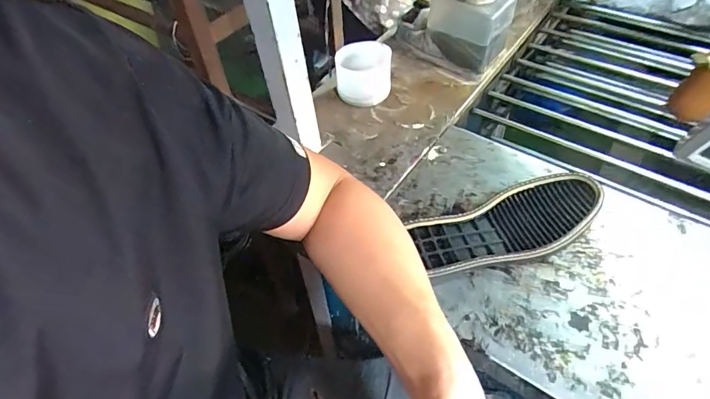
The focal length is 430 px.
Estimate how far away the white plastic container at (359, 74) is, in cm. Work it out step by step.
Endpoints: (363, 41), (363, 107)
Actual span ~ 10.8 cm
Span in pixels = 107 - 41 = 66 px
Depth = focal length * actual span / span in pixels = 430 * 10.8 / 66 = 70.4 cm
